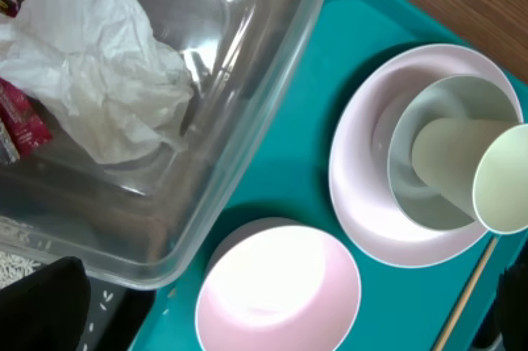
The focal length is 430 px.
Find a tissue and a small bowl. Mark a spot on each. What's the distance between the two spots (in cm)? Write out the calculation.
Tissue: pixel (78, 51), depth ~ 24.0 cm
Small bowl: pixel (281, 291), depth ~ 33.6 cm
Difference in the image plane ~ 20.4 cm
Depth difference = 33.6 - 24.0 = 9.6 cm
Straight-line distance = sqrt(difference in the image plane**2 + depth difference**2) = sqrt(20.4**2 + 9.6**2) = 22.5 cm
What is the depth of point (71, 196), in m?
0.278
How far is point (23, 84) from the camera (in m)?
0.224
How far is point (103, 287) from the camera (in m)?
0.300
